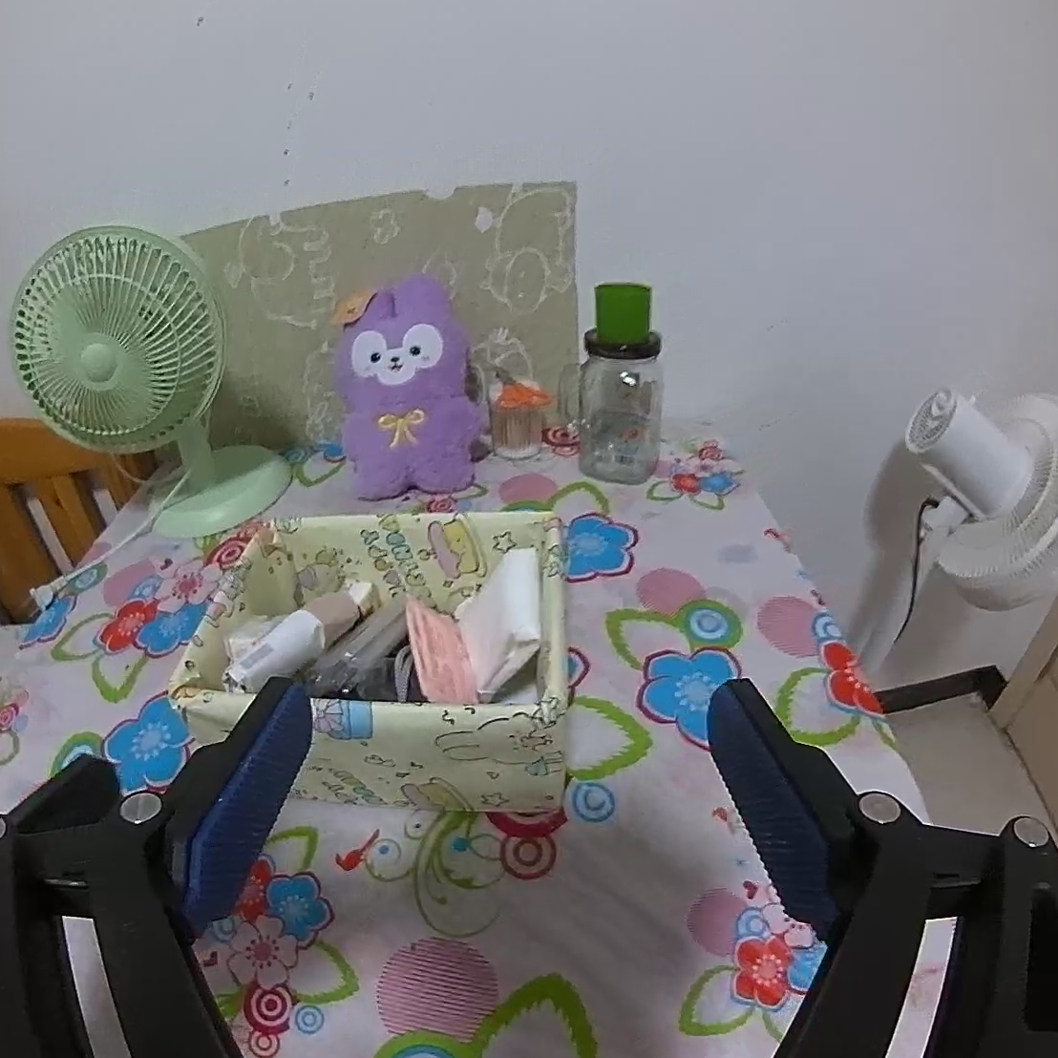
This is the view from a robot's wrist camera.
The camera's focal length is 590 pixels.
[request] A list of the two items meant to run from right to left was accidentally written left to right. Which item heads that mistaken list, the green desk fan or the green lid?
(A) the green desk fan
(B) the green lid
[reply] (A)
[request] Suppose the green desk fan and a cup placed at the exact middle of the image trade positions. Which way does the cup travel, left or right?
(A) left
(B) right
[reply] (A)
[request] Which of the purple plush toy or the green lid would a right-to-left scan of the image pass over first?
(A) the green lid
(B) the purple plush toy
[reply] (A)
